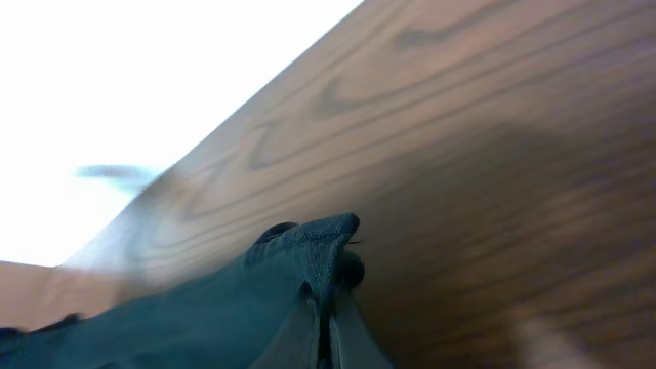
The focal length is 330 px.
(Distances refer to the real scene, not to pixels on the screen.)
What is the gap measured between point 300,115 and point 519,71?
167 millimetres

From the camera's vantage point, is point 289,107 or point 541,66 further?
point 289,107

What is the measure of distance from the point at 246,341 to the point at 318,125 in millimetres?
160

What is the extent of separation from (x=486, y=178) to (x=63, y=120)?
1.524 ft

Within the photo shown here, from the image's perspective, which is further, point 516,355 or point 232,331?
point 232,331

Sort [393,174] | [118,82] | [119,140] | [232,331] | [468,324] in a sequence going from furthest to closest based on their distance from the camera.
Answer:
[119,140], [118,82], [232,331], [393,174], [468,324]

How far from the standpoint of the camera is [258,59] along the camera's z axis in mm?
322

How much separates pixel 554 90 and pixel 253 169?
0.235 meters

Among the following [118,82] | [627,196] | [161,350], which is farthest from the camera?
[118,82]

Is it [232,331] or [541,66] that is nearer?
[541,66]

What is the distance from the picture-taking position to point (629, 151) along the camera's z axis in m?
0.115

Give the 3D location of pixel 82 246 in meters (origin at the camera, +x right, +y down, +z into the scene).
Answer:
(-0.587, 0.154, 0.797)

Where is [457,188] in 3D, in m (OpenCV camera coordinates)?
(0.063, 0.003, 0.157)

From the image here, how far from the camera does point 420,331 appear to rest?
148mm

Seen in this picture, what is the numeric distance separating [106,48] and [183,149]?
0.554 ft

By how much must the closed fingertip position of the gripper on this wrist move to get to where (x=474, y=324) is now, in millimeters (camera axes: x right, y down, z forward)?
(60, 22, 38)

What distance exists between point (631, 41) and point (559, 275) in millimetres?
93

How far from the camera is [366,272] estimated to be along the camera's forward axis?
0.589 ft

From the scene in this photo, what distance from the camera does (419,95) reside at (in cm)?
19.2

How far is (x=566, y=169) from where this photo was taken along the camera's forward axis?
12.7 centimetres

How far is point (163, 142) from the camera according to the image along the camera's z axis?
0.441 meters

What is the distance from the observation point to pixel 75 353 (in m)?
0.364

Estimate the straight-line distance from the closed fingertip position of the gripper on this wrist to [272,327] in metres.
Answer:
0.124

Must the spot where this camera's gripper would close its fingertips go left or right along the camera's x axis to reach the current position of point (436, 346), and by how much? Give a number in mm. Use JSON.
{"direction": "right", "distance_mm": 48}

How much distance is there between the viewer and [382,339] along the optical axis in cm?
16.0

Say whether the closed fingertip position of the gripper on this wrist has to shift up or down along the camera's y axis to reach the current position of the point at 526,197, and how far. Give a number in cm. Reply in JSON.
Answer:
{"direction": "up", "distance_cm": 2.9}

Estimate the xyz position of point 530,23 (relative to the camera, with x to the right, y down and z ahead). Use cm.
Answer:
(9.8, -7.6, 15.7)
